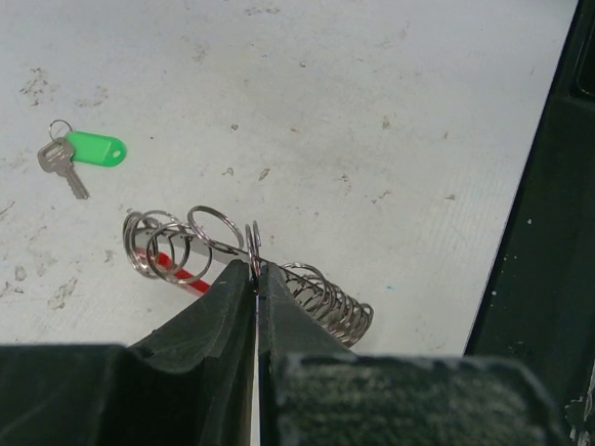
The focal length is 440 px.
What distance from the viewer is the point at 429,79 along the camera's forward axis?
13.44 inches

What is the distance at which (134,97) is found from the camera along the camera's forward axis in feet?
1.063

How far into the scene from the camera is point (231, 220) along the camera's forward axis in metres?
0.287

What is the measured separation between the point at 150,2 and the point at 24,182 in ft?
0.617

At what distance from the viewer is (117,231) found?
0.278 m

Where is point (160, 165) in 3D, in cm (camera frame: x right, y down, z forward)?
(-9.5, -4.0, 30.0)

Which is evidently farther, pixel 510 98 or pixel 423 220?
pixel 510 98

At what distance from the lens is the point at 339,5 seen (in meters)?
0.372

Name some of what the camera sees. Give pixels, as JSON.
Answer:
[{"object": "keyring", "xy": [329, 307]}]

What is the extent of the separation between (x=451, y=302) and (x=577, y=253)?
3.52 inches

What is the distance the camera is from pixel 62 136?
30.4 centimetres

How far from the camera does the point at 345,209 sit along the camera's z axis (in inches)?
11.51

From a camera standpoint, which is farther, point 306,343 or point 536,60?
point 536,60

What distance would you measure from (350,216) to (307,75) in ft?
0.401

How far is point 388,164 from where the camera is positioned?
308mm

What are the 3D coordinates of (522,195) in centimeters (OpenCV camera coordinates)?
(14.9, -1.8, 30.2)

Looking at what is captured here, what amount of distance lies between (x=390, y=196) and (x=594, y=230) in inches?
5.13
